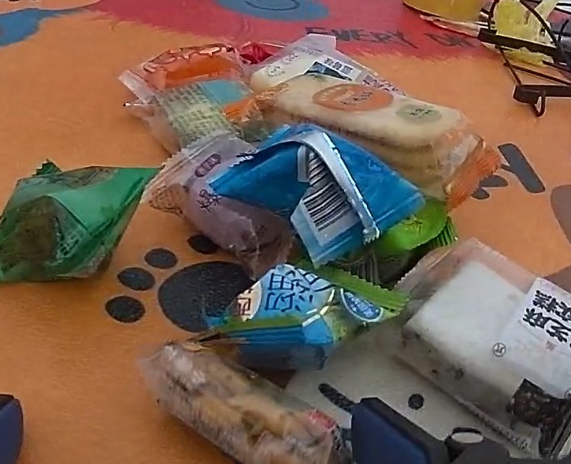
### If I'm looking through this camera, how far away is pixel (335, 330), in centimetres? A rough figure will do. Digits only.
16

### Roughly how much farther back than pixel (362, 217) is pixel (231, 120), in centimetres? A rough figure will do. Digits only.
6

### Please report the distance between the lens and pixel (499, 315). Give it in centimetres. A rough figure will do. Digits only.
17

### Checking: how far is pixel (371, 338) from my camera right now, in centimetres? A rough figure will do. Digits only.
20

### Pixel (412, 313) or pixel (155, 245): which one is farther away from the camera?
pixel (155, 245)

### Estimate, in the real 3D scene, the distance from pixel (362, 217) to pixel (499, 315). Give it in centimetres. A rough figure will do. Digits only.
5

### how far apart pixel (231, 120) and pixel (335, 330)
Give it in centimetres. A rough figure will do. Digits only.
11

